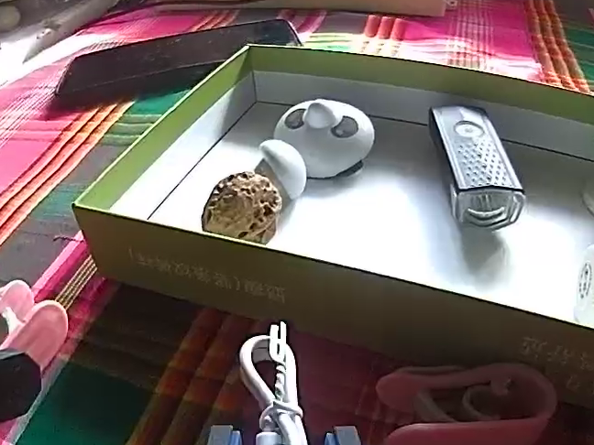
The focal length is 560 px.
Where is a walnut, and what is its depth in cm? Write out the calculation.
Pixel: (242, 206)
Opposite edges: (209, 197), (278, 212)
Apparent size = sqrt((278 - 209)**2 + (212 - 197)**2) = 71 px
Actual size ~ 2.5 cm
Distance = focal length * actual size / apparent size = 560 * 2.5 / 71 = 19.7 cm
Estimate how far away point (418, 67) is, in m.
0.24
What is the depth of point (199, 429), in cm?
16.4
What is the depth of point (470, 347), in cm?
15.3
